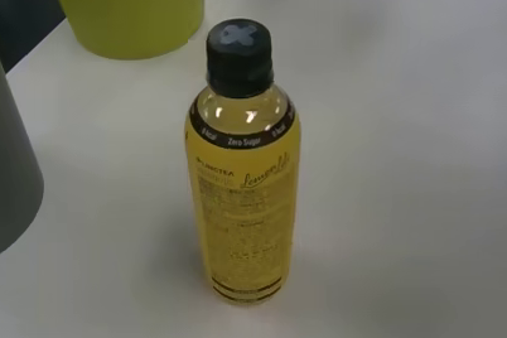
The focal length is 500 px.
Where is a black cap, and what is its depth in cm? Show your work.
Position in the image: (238, 58)
Opposite edges: (238, 19), (241, 97)
Size in the image = √((241 - 238)² + (97 - 19)²) = 78 px
Real size ≈ 3.5 cm
Depth = focal length × real size / size in the image = 500 × 3.5 / 78 = 22.4 cm
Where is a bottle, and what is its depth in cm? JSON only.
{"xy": [242, 143], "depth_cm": 24.2}
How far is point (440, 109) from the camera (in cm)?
49.6
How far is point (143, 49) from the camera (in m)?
0.540
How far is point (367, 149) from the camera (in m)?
0.466
